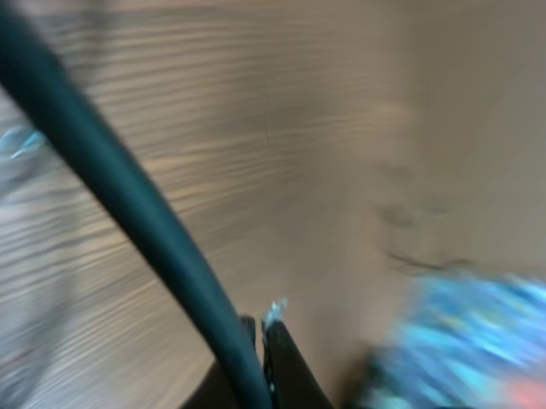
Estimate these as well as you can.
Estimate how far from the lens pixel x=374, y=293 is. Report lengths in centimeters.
approximately 65.9cm
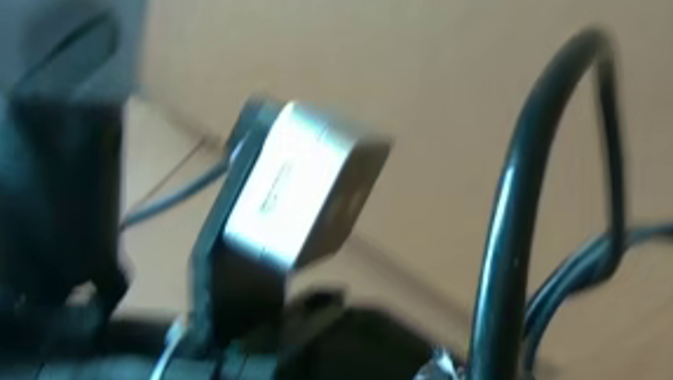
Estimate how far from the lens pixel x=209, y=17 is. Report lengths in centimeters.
approximately 98.7cm
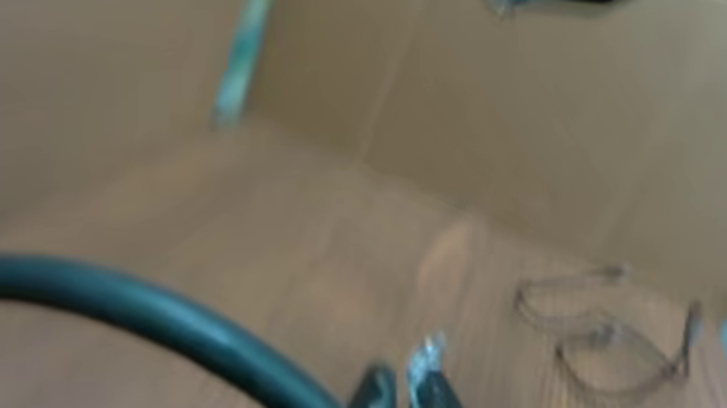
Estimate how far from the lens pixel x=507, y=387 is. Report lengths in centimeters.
approximately 62.3cm
